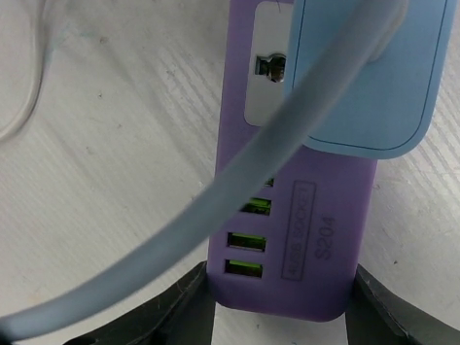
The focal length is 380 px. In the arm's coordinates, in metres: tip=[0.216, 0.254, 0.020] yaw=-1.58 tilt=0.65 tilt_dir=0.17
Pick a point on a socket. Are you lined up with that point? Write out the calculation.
Socket: pixel (291, 249)
Spot straight below the gripper: (280, 271)
Error right in the picture ≈ 0.006 m
Error up in the picture ≈ 0.015 m
Picture right, in the arm's axes = (cos(yaw), sin(yaw)) = (cos(-1.58), sin(-1.58)) = (-0.009, -1.000)
Picture up, in the arm's axes = (-sin(yaw), cos(yaw)) = (1.000, -0.009)
Move = error right × picture right + error up × picture up = 0.006 × (-0.009, -1.000) + 0.015 × (1.000, -0.009) = (0.015, -0.006) m
Target = tip + move = (0.216, 0.254) + (0.015, -0.006) = (0.231, 0.248) m
Distance to move = √(0.015² + (-0.006)²) = 0.016 m
Lined up (within 0.02 m)? 0.016 < 0.02, so yes
